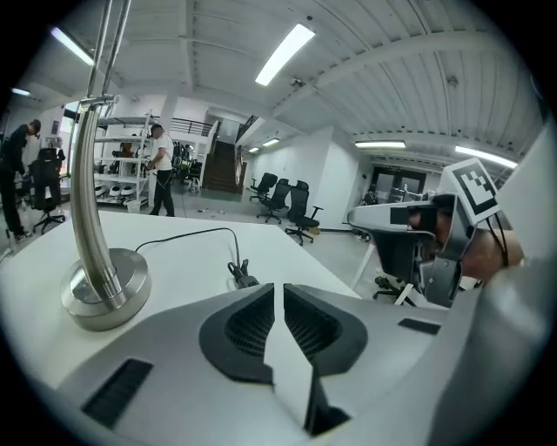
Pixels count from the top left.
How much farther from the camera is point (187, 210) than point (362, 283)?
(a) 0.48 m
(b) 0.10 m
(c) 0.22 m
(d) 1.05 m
(d)

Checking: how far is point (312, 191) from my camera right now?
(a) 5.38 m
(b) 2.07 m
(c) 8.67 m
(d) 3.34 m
(d)

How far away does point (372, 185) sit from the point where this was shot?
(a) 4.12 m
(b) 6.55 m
(a)

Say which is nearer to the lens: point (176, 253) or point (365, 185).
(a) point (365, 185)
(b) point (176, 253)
(b)

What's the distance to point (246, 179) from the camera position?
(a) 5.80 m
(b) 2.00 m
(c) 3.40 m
(a)

